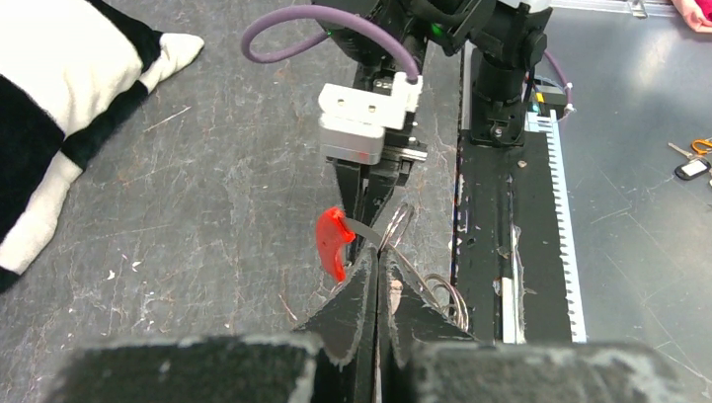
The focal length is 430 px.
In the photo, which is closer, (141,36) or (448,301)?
(448,301)

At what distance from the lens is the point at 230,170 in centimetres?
53.4

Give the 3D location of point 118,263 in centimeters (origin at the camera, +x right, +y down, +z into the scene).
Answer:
(-24.9, 6.5, 46.4)

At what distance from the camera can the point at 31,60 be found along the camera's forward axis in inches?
18.41

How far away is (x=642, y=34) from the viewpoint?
0.67 m

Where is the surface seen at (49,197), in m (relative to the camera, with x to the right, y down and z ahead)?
(-0.335, -0.005, 0.487)

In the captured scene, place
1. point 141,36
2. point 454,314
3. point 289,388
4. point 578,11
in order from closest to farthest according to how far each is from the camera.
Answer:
point 289,388, point 454,314, point 141,36, point 578,11

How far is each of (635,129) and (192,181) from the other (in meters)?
0.57

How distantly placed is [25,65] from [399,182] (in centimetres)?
40.9

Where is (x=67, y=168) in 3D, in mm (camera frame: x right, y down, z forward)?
(-334, -38, 515)

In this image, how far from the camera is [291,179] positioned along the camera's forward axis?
1.716 feet

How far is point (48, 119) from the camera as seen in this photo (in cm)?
47.7

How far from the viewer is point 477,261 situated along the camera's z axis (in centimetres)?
44.6

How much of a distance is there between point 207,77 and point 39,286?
1.130ft

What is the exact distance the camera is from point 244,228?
483mm

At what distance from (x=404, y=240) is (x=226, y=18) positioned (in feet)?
1.70

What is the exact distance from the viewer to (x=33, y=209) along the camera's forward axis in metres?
0.47

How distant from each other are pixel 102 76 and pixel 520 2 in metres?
0.49

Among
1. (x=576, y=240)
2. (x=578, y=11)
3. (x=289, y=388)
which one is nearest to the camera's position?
(x=289, y=388)

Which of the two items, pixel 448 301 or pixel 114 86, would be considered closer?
pixel 448 301

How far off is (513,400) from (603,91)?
26.85 inches

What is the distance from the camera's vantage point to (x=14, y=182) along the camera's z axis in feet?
1.45

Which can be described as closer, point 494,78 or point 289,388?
point 289,388
